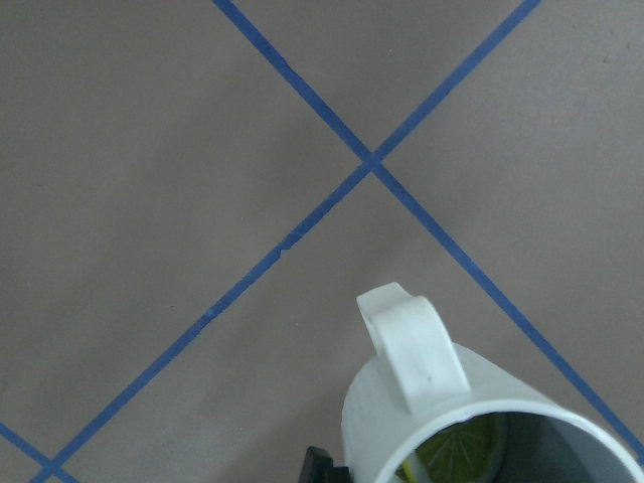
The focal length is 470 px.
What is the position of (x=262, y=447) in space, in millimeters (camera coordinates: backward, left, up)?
(-424, 55, -184)

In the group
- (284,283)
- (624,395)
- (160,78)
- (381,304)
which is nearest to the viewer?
(381,304)

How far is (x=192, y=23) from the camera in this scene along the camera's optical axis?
347mm

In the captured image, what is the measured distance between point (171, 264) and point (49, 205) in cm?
10.4

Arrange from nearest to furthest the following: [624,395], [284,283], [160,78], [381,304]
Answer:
[381,304]
[160,78]
[284,283]
[624,395]

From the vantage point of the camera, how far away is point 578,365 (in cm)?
42.1

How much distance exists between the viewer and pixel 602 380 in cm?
42.6

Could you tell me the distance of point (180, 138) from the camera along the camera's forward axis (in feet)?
1.194

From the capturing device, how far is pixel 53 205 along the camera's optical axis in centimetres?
37.0

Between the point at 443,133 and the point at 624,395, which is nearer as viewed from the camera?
the point at 443,133

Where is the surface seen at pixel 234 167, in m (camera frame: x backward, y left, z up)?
(-0.371, 0.069, 0.061)

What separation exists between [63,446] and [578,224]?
0.487m

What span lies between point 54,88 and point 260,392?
29.5 centimetres

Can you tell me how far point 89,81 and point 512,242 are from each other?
359mm

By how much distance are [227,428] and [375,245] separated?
0.691ft

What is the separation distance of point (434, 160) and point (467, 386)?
0.805 ft

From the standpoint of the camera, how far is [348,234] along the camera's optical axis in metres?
0.386

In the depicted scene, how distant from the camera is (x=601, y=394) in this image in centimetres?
42.9

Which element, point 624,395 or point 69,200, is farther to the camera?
point 624,395

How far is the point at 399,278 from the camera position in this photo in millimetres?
396

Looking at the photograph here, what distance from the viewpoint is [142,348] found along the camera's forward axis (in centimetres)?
39.9

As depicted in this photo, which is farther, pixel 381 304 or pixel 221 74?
pixel 221 74

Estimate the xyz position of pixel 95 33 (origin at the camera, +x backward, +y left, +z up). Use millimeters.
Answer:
(-345, 168, 156)
